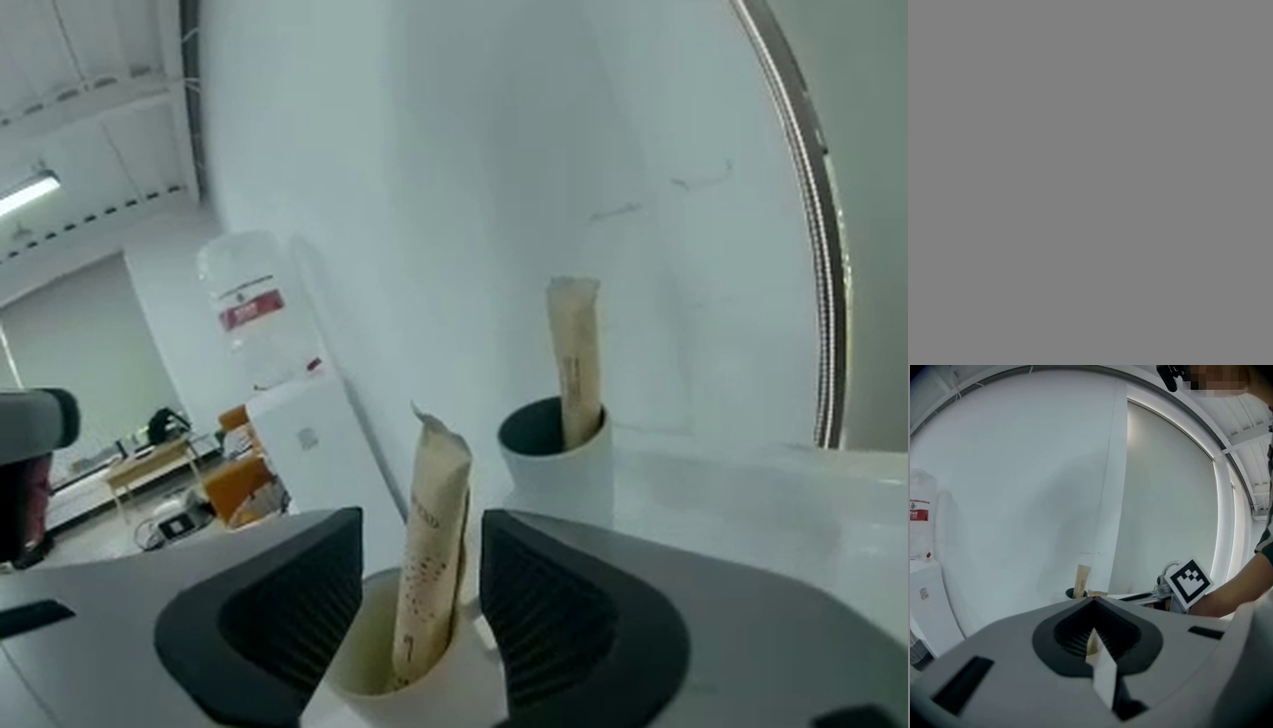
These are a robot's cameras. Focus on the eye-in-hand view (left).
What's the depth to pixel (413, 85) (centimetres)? roughly 32.9 centimetres
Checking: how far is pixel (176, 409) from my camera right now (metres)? roughly 3.018 metres
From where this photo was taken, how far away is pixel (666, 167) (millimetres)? roughly 196 millimetres
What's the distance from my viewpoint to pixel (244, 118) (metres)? roughly 0.925 metres
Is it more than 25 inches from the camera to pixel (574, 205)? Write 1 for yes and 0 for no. 0
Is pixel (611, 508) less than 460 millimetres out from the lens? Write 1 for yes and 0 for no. 1
